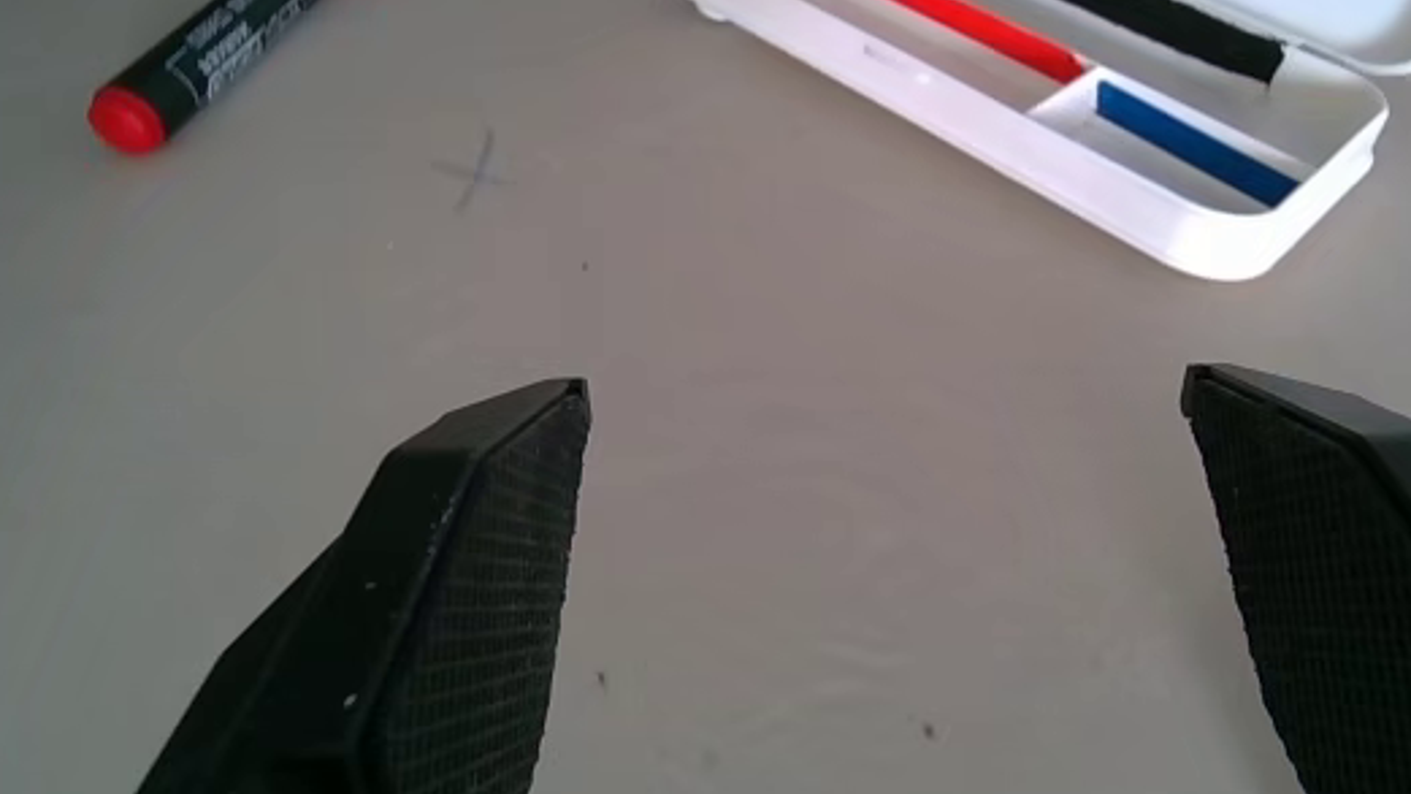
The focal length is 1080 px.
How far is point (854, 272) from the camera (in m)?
0.247
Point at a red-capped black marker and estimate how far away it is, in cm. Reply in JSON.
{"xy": [234, 31], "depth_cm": 29.6}
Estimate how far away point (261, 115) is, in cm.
28.6
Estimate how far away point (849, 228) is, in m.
0.257
